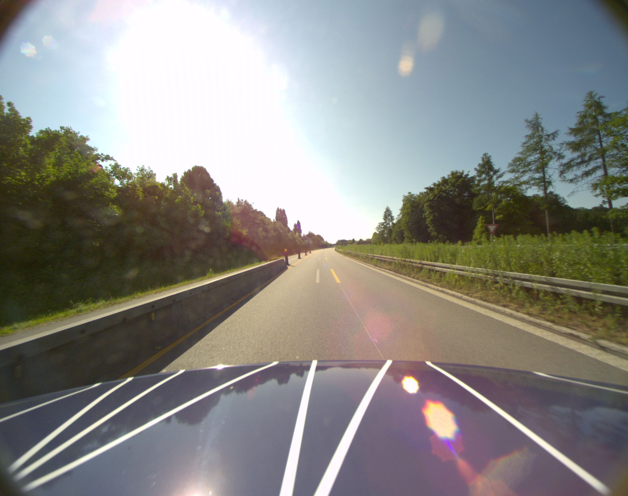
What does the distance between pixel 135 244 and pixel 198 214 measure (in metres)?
8.39

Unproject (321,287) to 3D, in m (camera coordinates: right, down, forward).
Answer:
(0.27, 1.55, 9.21)

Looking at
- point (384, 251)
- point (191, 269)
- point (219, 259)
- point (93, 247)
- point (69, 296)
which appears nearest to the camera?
point (69, 296)

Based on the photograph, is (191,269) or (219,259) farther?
(219,259)

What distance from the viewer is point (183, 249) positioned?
19.9 m

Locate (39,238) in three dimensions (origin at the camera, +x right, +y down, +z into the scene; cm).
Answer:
(-1143, -48, 912)

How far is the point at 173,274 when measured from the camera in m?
15.1

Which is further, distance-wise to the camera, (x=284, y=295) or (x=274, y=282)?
(x=274, y=282)

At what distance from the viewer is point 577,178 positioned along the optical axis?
1726cm

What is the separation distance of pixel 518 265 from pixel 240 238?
31555 millimetres

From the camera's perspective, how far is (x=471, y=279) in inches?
248

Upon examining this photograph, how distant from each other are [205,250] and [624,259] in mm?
24976

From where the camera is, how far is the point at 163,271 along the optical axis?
568 inches

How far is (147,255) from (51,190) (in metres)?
5.88

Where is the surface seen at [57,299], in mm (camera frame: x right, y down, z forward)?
(-9620, 1842, 8222)

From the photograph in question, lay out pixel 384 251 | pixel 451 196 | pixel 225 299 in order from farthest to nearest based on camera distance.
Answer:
1. pixel 451 196
2. pixel 384 251
3. pixel 225 299

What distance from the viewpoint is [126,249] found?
43.9 ft

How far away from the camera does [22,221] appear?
833cm

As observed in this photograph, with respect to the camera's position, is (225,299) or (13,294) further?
(13,294)

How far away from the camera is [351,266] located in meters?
18.4

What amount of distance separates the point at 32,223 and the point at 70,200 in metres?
1.79

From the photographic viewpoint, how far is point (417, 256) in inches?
399

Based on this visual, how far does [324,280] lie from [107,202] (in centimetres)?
1506
